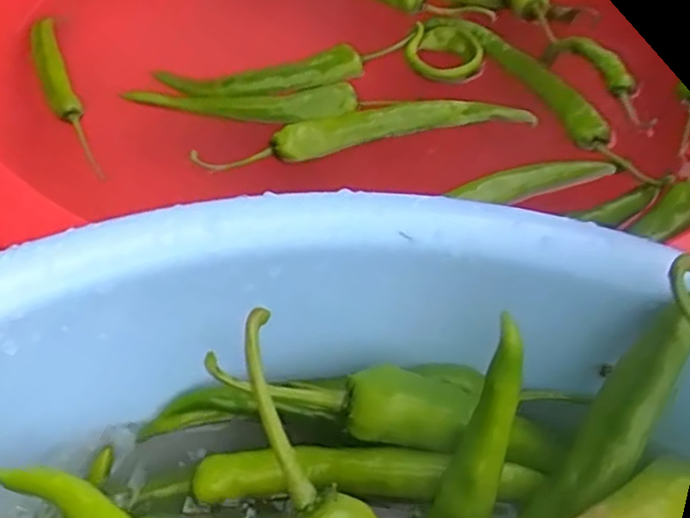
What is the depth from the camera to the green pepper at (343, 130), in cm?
51.4
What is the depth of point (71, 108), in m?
0.525
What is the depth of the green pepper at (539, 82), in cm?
55.3
